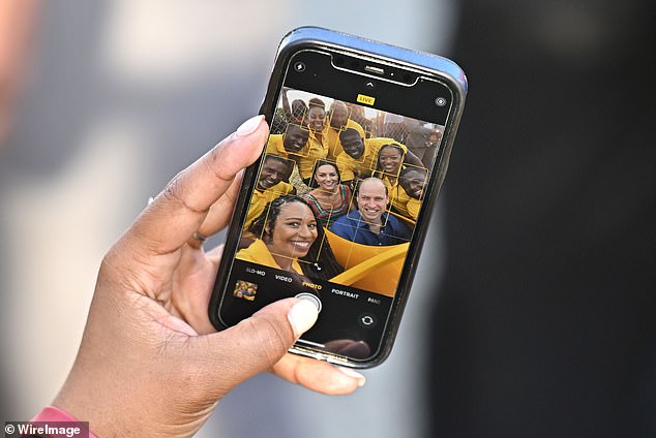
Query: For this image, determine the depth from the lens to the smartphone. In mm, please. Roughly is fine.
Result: 593
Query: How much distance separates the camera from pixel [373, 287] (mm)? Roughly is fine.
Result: 608
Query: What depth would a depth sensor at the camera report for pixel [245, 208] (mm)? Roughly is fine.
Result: 598
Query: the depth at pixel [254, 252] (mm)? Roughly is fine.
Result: 606
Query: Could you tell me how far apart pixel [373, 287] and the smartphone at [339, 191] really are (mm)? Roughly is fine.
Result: 50
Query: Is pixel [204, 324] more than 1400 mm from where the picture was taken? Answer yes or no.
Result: no
